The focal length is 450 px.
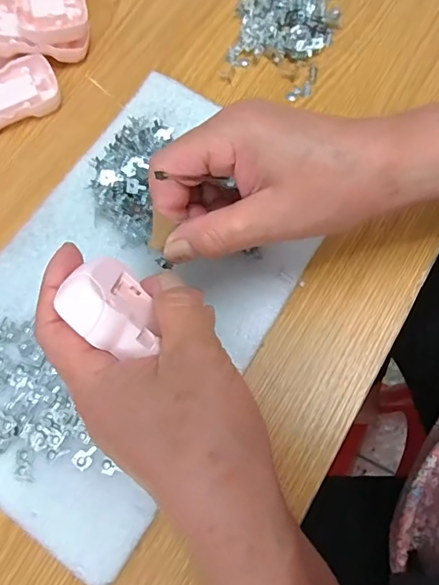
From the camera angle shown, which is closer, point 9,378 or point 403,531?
point 9,378

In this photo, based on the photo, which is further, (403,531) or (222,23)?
(222,23)

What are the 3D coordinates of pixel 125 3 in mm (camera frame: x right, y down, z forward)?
(-85, -263, 414)

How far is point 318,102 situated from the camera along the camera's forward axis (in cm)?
35.9

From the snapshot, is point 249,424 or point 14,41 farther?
point 14,41

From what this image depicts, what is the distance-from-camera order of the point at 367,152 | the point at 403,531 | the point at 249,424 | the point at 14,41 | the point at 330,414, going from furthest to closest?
the point at 14,41 → the point at 403,531 → the point at 330,414 → the point at 367,152 → the point at 249,424

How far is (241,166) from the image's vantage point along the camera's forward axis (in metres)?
0.213

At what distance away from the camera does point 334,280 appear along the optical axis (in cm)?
30.2

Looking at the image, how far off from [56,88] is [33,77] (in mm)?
25

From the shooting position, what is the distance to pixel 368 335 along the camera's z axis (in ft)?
0.935

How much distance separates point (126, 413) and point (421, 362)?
14.62 inches

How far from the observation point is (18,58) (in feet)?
1.241

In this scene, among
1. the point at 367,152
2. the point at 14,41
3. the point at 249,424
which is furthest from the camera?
the point at 14,41

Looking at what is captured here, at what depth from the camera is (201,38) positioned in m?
0.396

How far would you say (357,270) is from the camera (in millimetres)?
304

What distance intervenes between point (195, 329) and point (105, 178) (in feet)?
0.544

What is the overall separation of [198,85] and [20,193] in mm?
165

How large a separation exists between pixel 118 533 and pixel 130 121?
28.1 cm

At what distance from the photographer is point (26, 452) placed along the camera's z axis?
0.879ft

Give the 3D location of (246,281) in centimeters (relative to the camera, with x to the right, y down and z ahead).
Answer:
(1.7, -0.7, 29.6)

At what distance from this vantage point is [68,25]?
367mm

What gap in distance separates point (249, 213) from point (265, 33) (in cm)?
24.0

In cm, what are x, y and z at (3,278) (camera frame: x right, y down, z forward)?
(-14.8, -1.0, 31.1)
